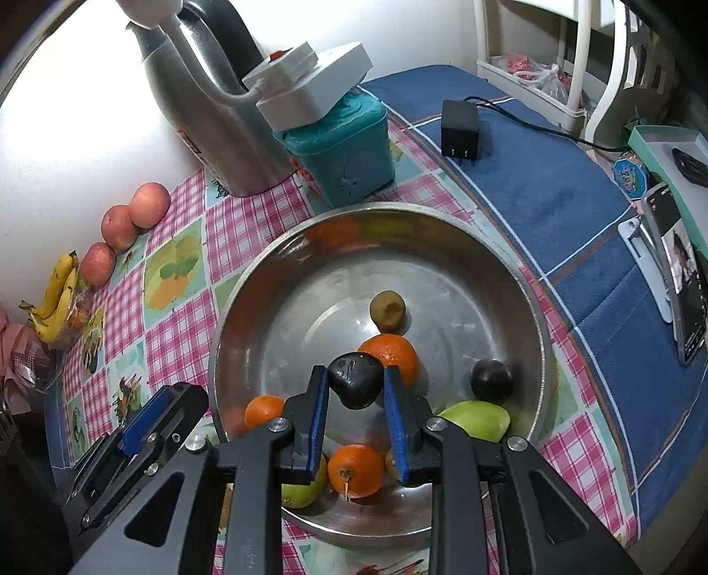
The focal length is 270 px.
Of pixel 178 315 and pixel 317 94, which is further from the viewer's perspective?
pixel 178 315

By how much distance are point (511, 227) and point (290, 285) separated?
7.54 inches

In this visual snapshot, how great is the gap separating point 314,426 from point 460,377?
0.122 m

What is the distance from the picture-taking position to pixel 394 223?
0.191 metres

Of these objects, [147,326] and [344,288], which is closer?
[344,288]

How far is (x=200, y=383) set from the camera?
216mm

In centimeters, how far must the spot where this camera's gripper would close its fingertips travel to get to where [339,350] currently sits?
6.8

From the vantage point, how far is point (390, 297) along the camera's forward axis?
0.175 m

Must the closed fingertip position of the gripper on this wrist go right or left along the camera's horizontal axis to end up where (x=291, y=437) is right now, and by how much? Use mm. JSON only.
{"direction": "left", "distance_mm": 20}

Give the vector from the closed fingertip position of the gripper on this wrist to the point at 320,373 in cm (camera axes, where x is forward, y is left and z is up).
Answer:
(-1.6, 1.5, 0.7)

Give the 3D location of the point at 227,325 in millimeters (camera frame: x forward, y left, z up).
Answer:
(191, 96, -16)

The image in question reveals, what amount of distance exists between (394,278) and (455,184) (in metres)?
0.114

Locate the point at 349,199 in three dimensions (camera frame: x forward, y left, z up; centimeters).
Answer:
(22.4, 0.3, 9.1)

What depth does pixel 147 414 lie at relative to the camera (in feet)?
0.387

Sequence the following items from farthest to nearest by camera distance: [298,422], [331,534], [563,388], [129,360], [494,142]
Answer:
[129,360]
[494,142]
[563,388]
[331,534]
[298,422]

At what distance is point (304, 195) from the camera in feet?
0.852

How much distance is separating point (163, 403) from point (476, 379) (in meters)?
0.195

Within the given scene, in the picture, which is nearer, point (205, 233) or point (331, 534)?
point (331, 534)

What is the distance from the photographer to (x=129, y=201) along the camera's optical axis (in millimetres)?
324

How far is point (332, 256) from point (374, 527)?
198 millimetres

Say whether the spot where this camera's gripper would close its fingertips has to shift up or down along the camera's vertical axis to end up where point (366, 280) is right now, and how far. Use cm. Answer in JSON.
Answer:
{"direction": "up", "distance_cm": 5.5}

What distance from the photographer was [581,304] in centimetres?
15.8

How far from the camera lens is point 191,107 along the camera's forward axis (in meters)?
0.168

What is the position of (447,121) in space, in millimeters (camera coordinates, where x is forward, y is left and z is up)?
(203, -90, 174)

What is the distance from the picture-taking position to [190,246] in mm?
280

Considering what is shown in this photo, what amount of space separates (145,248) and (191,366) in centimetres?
23.3

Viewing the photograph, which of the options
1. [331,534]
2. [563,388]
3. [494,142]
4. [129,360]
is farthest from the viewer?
[129,360]
